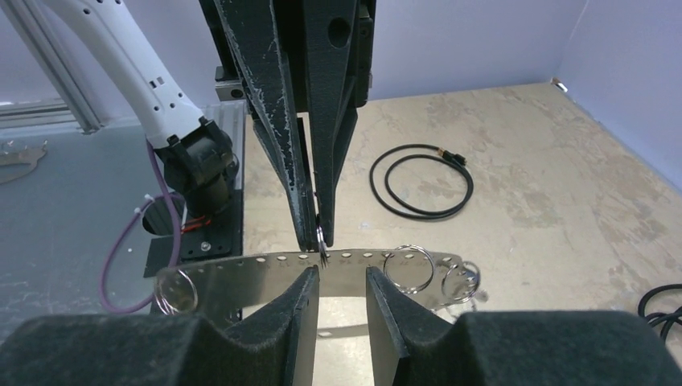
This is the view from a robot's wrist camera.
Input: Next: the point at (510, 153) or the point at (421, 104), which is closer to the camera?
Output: The closer one is the point at (510, 153).
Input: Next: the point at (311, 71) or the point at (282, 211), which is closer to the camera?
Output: The closer one is the point at (311, 71).
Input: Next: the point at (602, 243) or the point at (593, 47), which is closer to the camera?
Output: The closer one is the point at (602, 243).
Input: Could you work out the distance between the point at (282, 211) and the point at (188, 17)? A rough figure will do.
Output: Straight line: 39 cm.
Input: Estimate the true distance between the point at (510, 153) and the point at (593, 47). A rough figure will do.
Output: Estimated: 33 cm.
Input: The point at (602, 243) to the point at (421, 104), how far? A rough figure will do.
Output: I'd say 42 cm.
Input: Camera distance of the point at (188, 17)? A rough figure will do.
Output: I'd say 62 cm.
